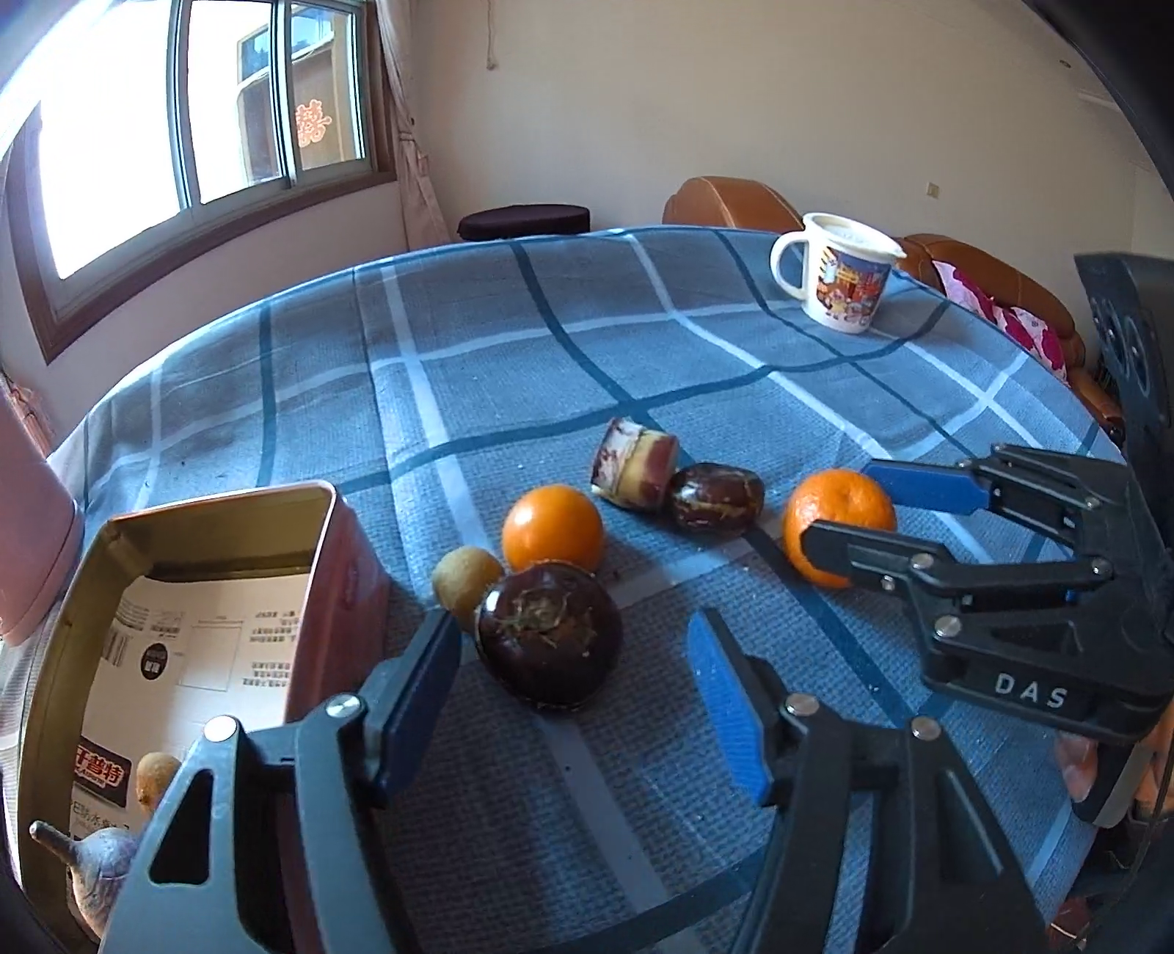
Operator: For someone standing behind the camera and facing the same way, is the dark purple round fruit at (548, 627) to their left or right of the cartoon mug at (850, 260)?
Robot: Left
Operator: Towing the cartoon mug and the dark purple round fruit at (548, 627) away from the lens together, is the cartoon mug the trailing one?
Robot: No
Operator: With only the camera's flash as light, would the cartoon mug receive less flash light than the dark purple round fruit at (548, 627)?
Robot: Yes
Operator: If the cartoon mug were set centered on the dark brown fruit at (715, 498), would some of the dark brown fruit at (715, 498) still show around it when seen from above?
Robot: No
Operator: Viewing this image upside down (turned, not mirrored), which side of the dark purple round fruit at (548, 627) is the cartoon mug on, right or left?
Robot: Left
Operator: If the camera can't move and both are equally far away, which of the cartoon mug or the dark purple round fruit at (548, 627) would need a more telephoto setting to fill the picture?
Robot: The dark purple round fruit
